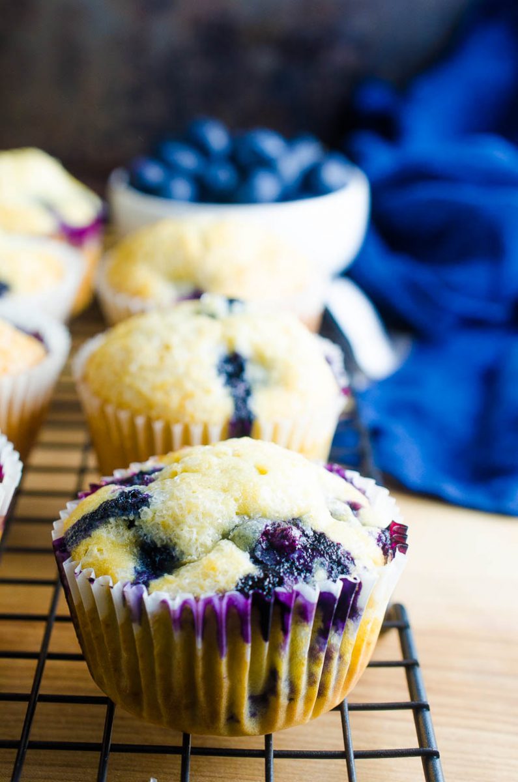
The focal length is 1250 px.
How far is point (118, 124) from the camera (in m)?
0.633
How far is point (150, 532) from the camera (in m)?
0.266
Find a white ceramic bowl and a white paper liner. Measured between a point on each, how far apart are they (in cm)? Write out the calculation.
White ceramic bowl: at (288, 219), depth ≈ 46.4 cm
White paper liner: at (228, 668), depth ≈ 25.5 cm
Difference in the image plane ≈ 12.1 cm
Depth difference = 46.4 − 25.5 = 20.9 cm
Total distance = √(difference in the image plane² + depth difference²) = √(12.1² + 20.9²) = 24.1 cm
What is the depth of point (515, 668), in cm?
30.4
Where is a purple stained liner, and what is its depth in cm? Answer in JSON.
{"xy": [253, 601], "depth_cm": 24.8}
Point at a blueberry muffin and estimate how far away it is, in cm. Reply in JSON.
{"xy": [229, 585], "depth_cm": 25.2}
